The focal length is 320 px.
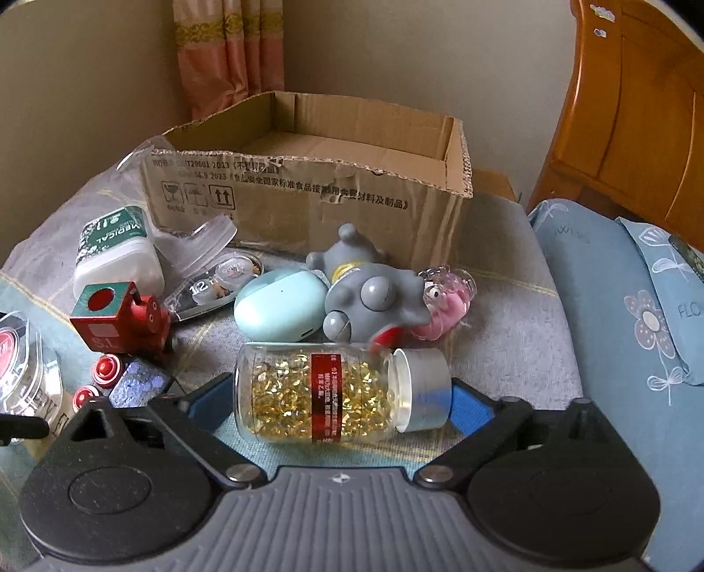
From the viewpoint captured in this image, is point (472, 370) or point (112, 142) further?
point (112, 142)

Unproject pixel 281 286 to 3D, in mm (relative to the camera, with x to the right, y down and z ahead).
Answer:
(-35, -9, 191)

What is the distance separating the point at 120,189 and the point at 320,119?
26.5cm

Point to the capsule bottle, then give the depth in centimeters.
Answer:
(339, 392), 12.5 centimeters

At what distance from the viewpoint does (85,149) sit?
0.442 meters

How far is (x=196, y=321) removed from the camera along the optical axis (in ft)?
0.642

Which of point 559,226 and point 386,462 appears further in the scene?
point 559,226

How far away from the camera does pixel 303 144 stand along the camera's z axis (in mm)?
375

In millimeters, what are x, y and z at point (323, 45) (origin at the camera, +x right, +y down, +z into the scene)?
(-47, -713, 707)

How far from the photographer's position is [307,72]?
0.780 metres

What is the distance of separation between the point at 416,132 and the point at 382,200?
24.3 cm

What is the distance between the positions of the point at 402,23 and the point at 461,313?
2.745 ft

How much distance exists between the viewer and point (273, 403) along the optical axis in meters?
0.126

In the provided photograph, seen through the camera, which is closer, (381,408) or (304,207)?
(381,408)

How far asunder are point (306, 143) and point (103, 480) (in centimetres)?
40.6

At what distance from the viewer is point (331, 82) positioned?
2.585 feet

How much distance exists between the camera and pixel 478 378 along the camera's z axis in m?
0.180

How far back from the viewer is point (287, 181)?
0.194m
